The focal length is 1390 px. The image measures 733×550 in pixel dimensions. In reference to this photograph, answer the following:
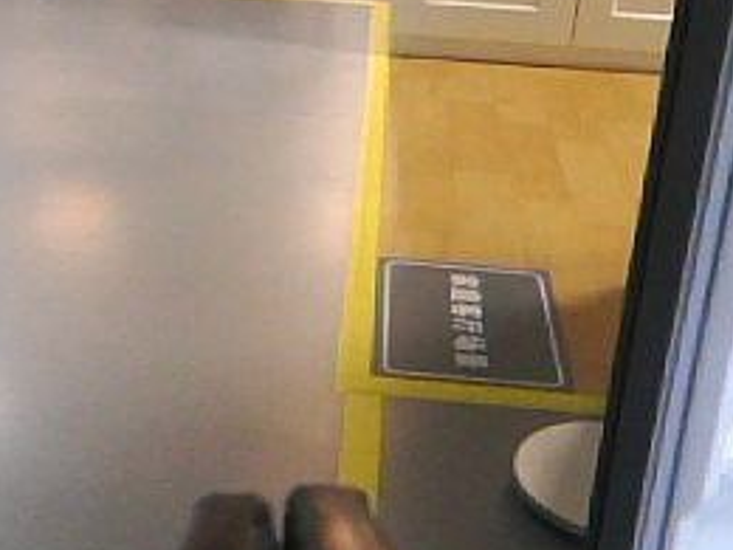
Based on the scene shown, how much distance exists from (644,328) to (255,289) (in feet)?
4.254

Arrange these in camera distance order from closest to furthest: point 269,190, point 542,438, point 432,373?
1. point 542,438
2. point 432,373
3. point 269,190

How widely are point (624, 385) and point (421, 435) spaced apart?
828 millimetres

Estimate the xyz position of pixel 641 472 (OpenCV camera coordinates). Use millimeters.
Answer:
(219, 158, 1142)

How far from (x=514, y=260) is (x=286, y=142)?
70.9 centimetres

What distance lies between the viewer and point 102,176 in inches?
109.17

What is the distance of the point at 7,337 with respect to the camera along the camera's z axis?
6.986ft

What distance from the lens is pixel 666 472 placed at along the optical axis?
3.739 ft

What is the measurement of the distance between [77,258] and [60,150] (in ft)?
1.808

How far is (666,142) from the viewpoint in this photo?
1055 millimetres

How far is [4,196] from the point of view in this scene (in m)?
2.645

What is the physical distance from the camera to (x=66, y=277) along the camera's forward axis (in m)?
2.339

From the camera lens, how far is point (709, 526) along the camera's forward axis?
47.65 inches

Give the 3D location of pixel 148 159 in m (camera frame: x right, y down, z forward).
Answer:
(-0.454, -0.240, 2.874)

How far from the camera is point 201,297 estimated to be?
7.558ft

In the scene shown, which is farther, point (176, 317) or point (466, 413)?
point (176, 317)

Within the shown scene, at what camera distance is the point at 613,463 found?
1166mm

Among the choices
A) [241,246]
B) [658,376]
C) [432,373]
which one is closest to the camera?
[658,376]

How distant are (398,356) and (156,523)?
0.570 metres

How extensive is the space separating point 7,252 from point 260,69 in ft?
4.170

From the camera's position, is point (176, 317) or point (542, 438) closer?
point (542, 438)

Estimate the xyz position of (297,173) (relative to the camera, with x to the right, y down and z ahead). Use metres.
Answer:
(-0.143, -0.208, 2.858)

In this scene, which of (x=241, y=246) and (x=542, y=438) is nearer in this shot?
(x=542, y=438)
